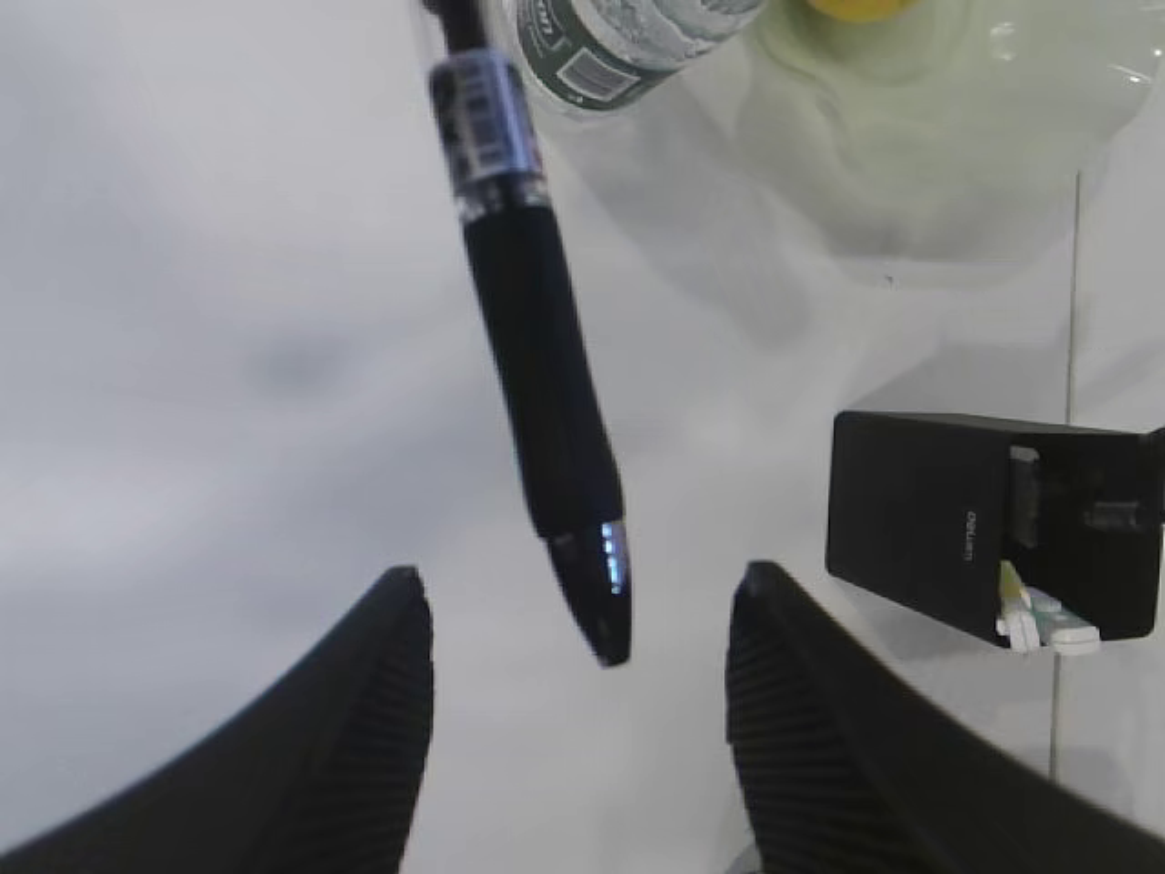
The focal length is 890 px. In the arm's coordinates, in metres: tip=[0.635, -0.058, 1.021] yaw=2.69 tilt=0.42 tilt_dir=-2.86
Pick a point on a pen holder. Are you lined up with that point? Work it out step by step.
Pen holder: pixel (940, 499)
Spot straight below the gripper: (371, 384)
Offset right in the picture: about 0.199 m
Offset up in the picture: about -0.044 m
Picture right, in the arm's axes = (cos(yaw), sin(yaw)) = (cos(2.69), sin(2.69)) = (-0.900, 0.436)
Picture up, in the arm's axes = (-sin(yaw), cos(yaw)) = (-0.436, -0.900)
Move = offset right * picture right + offset up * picture up = 0.199 * (-0.900, 0.436) + (-0.044) * (-0.436, -0.900) = (-0.160, 0.126) m
Target = tip + move = (0.635, -0.058) + (-0.160, 0.126) = (0.475, 0.068) m
Length of the move = sqrt((-0.160)^2 + 0.126^2) = 0.204 m
Lined up (within 0.02 m)? 0.204 >= 0.02, so no
